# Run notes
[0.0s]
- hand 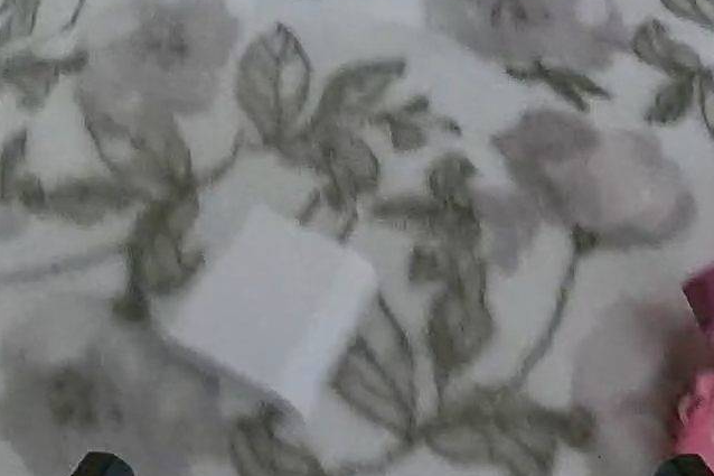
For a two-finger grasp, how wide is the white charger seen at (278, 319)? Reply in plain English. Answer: Probably around 42mm.
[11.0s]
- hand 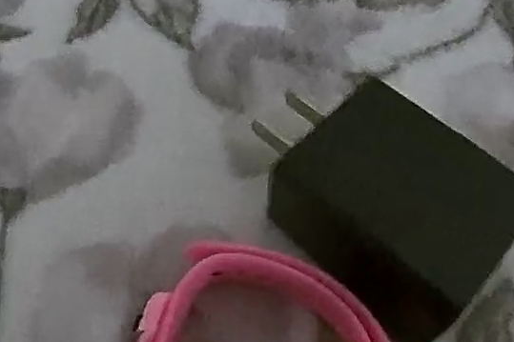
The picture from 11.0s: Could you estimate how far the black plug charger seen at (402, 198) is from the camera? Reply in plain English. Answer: Looks like 122mm.
